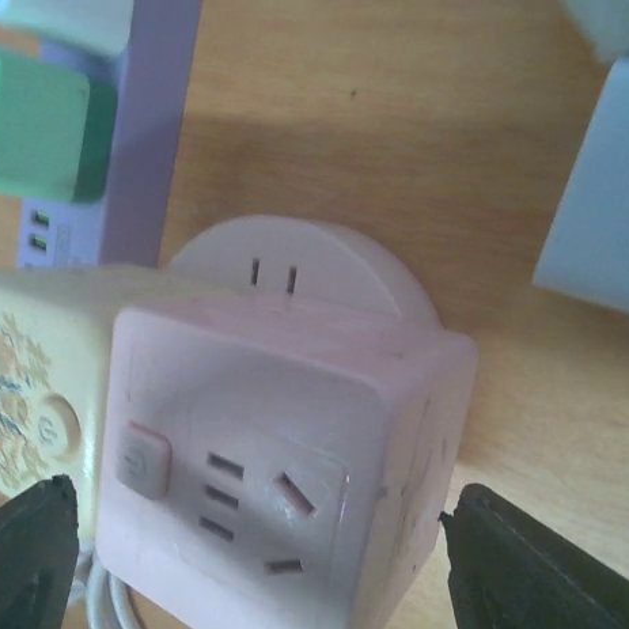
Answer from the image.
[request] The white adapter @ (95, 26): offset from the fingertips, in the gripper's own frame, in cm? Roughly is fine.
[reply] left 5 centimetres, then up 8 centimetres, then forward 12 centimetres
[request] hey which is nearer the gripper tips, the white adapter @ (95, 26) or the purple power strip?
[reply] the purple power strip
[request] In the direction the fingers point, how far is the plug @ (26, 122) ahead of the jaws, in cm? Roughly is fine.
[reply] about 9 centimetres
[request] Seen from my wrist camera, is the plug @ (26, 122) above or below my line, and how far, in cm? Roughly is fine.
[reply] up 6 centimetres
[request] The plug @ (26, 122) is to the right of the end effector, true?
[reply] no
